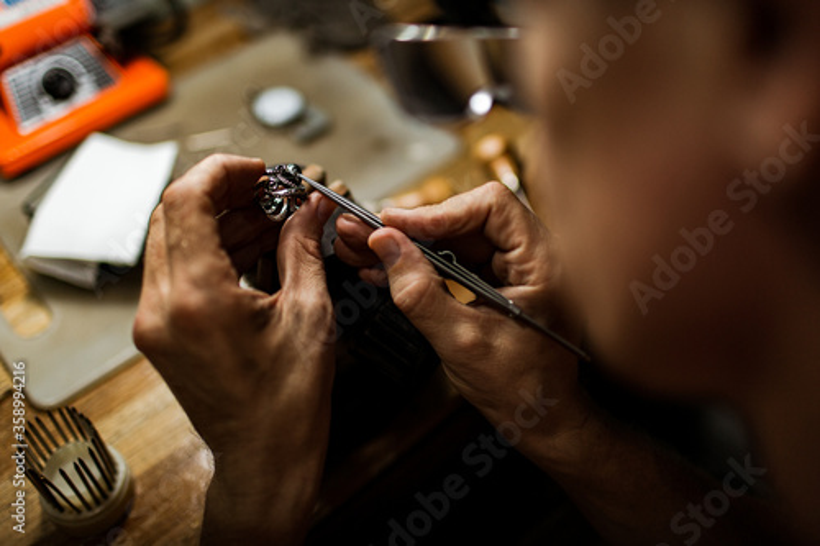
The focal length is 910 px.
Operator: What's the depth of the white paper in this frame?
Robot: 49 centimetres
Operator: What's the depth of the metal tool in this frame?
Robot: 37 centimetres
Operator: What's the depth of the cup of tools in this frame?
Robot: 40 centimetres
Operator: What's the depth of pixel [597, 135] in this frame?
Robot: 30 centimetres
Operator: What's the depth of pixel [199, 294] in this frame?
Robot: 34 centimetres
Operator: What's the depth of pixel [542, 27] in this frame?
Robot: 29 centimetres
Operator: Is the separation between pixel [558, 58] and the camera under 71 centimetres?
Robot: Yes
